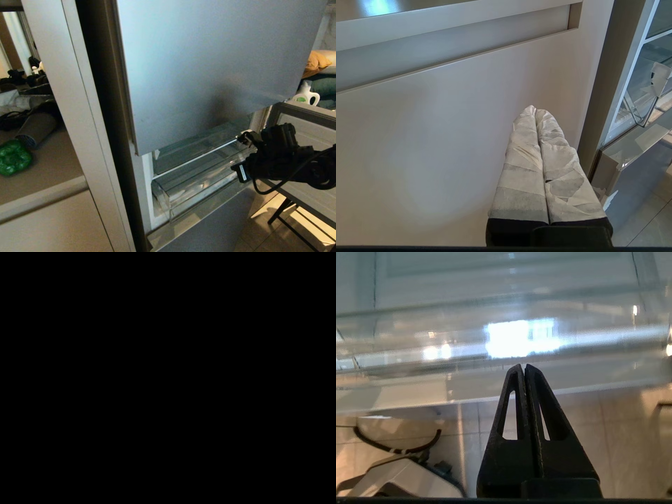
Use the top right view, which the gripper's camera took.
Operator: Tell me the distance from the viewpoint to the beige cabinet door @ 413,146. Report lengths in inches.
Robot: I'd estimate 9.8 inches.
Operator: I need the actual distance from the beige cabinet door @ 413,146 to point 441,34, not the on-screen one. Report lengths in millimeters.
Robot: Looks like 118 millimeters.
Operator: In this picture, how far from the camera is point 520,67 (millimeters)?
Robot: 273 millimeters, roughly.
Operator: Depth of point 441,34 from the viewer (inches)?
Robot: Close to 8.4 inches.
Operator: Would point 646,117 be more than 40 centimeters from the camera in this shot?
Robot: yes
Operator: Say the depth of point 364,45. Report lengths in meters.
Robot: I'd say 0.178 meters.
